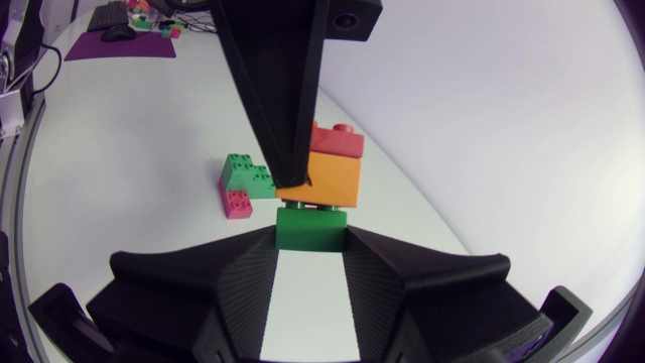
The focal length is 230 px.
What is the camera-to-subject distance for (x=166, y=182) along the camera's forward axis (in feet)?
0.857

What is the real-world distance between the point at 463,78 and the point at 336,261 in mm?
600

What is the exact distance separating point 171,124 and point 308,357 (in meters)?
0.398

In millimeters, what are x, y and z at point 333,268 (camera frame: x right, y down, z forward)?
(27, 141, 306)

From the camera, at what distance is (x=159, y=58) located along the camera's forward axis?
0.451 metres

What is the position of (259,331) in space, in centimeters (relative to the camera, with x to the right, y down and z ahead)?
(-2.1, 6.3, 7.2)

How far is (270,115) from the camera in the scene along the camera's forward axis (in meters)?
0.078

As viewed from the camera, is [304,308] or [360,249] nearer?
[360,249]

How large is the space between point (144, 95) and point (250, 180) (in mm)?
298

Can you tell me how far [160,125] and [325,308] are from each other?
373 mm

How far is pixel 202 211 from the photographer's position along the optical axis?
26.4 centimetres

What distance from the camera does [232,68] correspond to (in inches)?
2.96

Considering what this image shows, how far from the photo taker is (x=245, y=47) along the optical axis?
0.080 m

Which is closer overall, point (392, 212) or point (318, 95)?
point (392, 212)

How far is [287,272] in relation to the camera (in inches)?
10.52

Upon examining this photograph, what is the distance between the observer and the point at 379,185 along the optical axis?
0.549m

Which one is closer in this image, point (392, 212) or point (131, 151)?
point (131, 151)

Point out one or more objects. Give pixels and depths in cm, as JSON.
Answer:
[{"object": "green brick", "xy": [313, 227], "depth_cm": 9.6}, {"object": "orange brick", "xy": [335, 176], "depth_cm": 8.7}]
